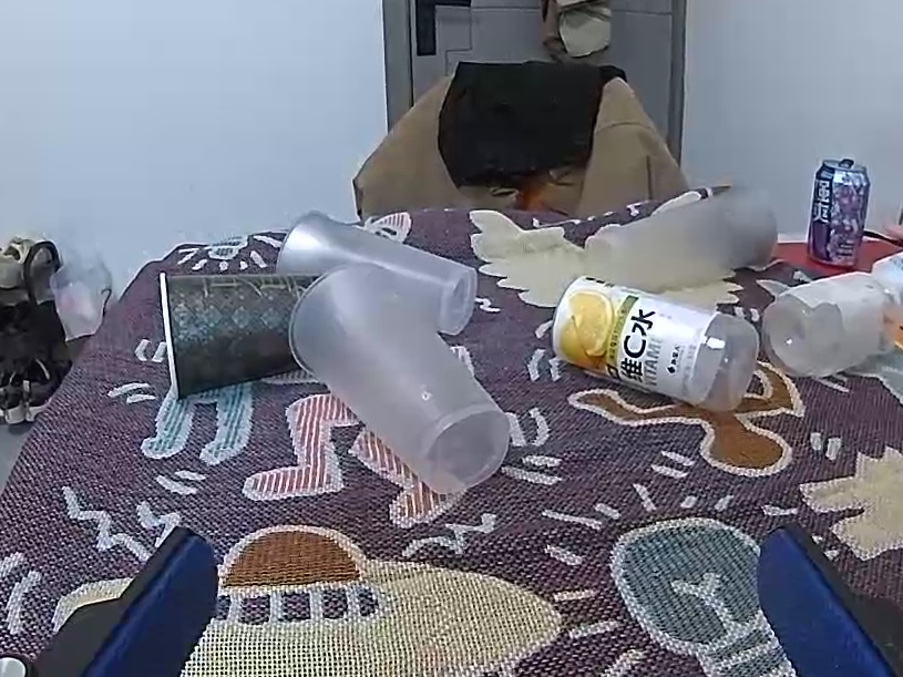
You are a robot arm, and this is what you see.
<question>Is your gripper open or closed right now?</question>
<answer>It is open, with the two blue jaws spread wide apart.</answer>
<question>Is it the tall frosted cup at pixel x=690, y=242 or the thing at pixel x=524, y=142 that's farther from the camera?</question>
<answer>the thing at pixel x=524, y=142</answer>
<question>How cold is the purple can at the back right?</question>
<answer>Can't tell from a photo</answer>
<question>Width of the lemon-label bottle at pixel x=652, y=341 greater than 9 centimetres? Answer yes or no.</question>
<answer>no</answer>
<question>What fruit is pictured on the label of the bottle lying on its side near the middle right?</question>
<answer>A yellow lemon</answer>
